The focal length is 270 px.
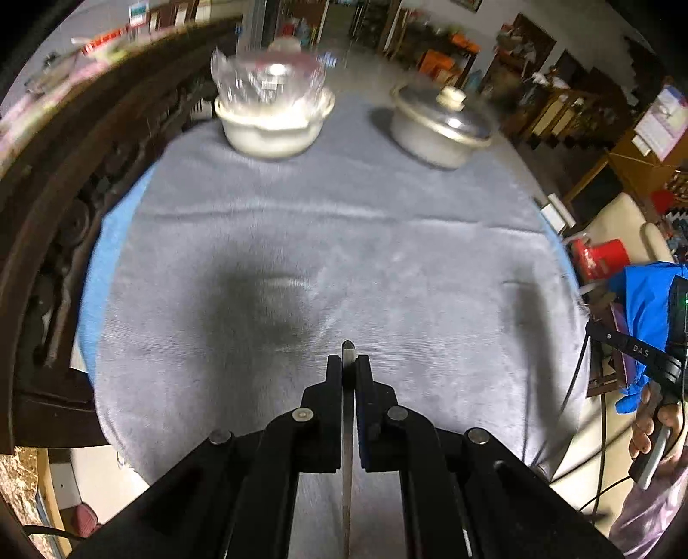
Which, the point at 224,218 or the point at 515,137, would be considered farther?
the point at 515,137

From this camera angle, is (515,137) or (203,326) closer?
(203,326)

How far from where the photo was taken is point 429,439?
64 mm

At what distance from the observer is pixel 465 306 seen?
0.32m

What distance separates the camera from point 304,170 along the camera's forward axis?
361 millimetres

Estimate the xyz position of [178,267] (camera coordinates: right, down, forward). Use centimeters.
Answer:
(-18.7, -3.2, 25.7)

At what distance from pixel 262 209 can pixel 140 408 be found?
0.28m

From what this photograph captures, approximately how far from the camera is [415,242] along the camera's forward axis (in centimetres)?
34.5

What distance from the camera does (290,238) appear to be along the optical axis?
12.02 inches

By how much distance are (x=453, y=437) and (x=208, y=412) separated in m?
0.22

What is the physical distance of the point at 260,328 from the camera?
0.834 ft

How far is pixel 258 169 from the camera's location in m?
0.34

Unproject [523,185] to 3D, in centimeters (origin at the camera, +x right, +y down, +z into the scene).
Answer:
(158.4, -96.3, 177.4)

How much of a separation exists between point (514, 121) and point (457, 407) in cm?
340.2

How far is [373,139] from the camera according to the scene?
0.44 m

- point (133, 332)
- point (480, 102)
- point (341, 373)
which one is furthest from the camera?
point (480, 102)

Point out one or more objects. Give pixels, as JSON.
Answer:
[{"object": "flat metal utensil", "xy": [347, 473]}]

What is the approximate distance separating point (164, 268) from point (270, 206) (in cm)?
15.5
